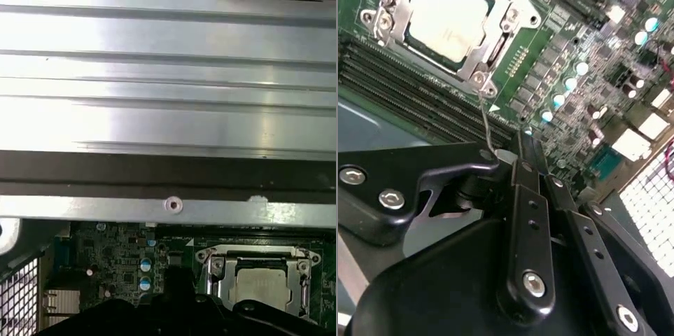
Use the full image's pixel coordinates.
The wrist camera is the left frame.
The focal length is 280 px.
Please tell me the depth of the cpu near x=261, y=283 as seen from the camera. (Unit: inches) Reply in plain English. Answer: The camera is separated from the cpu near x=261, y=283 by 8.6 in.
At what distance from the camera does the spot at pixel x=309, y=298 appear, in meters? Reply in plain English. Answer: The depth of the spot at pixel x=309, y=298 is 0.223 m.
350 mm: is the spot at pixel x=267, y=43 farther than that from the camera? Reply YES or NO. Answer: NO
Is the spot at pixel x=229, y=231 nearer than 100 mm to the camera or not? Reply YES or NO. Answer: NO
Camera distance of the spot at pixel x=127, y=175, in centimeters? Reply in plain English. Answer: Seen from the camera, the spot at pixel x=127, y=175 lies at a depth of 7.4 cm.
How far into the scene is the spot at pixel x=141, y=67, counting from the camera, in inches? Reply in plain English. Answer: Measured from the camera, the spot at pixel x=141, y=67 is 9.6 in away.
